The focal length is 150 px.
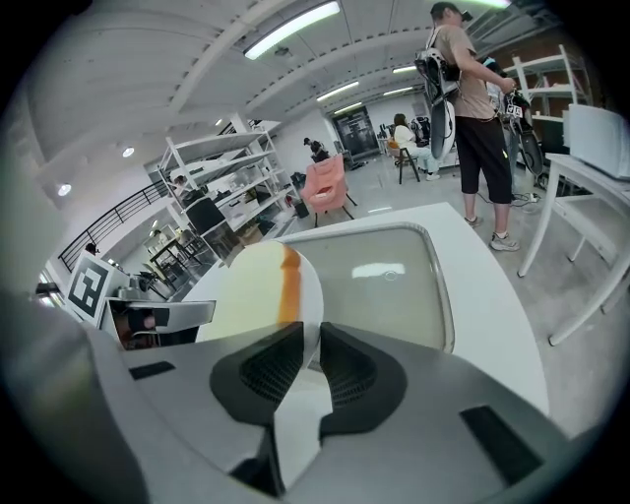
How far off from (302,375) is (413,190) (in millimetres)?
2701

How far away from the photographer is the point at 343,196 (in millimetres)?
1978

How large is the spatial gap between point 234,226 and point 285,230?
70.6 centimetres

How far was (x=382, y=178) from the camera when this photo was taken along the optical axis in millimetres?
3029

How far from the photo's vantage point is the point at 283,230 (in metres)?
2.237

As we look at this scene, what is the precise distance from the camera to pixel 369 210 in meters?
2.076

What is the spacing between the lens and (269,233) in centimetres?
235.9

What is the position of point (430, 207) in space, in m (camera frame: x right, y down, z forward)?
(0.257, -0.093, 0.273)

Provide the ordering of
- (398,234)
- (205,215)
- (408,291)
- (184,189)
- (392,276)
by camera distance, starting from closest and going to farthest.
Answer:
(408,291) → (392,276) → (398,234) → (205,215) → (184,189)

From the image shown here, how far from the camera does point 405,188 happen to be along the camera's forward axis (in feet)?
7.235

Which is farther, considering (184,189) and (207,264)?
(207,264)

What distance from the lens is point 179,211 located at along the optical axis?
18.796 ft

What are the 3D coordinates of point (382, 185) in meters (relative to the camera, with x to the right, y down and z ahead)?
(1.357, -1.273, 2.686)

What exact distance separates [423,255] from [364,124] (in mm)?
6969

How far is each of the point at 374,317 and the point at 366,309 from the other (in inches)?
0.55

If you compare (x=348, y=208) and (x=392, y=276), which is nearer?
(x=392, y=276)

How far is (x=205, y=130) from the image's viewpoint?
13.985 ft
